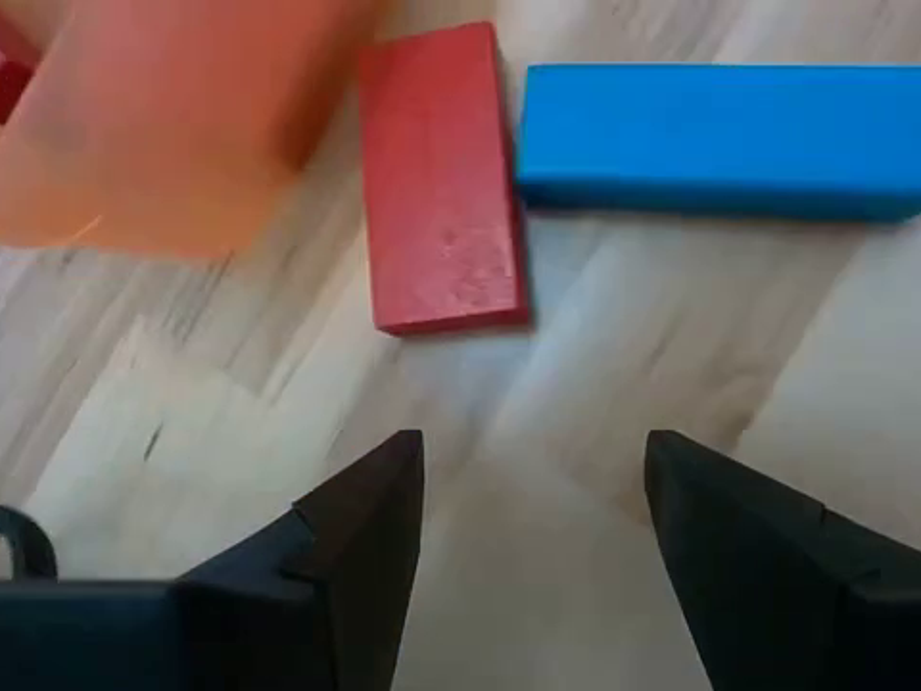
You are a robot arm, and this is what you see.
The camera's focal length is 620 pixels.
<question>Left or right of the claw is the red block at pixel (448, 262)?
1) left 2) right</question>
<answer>1</answer>
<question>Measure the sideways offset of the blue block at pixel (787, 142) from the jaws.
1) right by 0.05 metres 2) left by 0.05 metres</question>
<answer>1</answer>
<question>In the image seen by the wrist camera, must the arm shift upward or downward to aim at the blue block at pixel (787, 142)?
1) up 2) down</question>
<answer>1</answer>
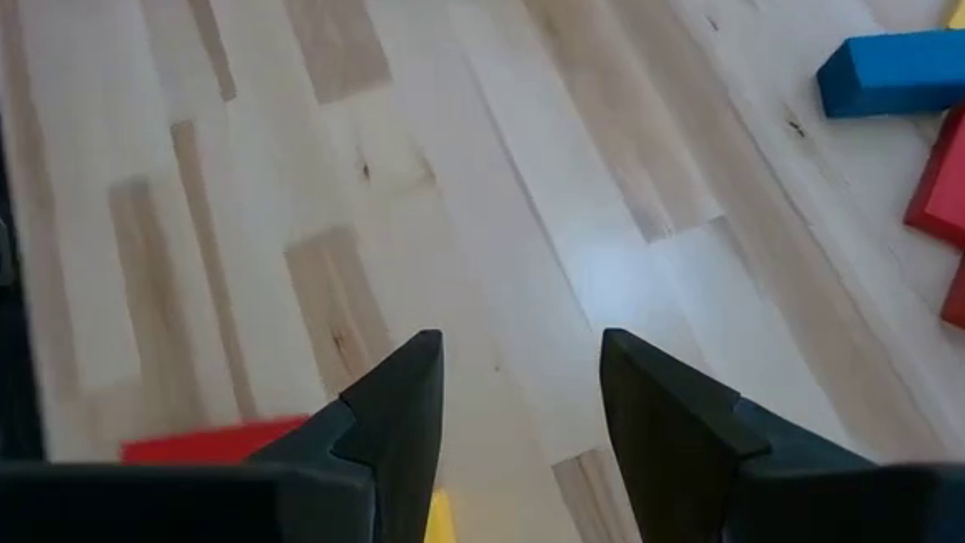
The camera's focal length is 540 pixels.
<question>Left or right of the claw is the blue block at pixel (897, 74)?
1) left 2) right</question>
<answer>2</answer>
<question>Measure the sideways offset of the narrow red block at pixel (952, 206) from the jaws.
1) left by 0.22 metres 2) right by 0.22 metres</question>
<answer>2</answer>
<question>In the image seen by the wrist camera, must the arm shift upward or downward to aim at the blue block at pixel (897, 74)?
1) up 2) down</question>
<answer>1</answer>
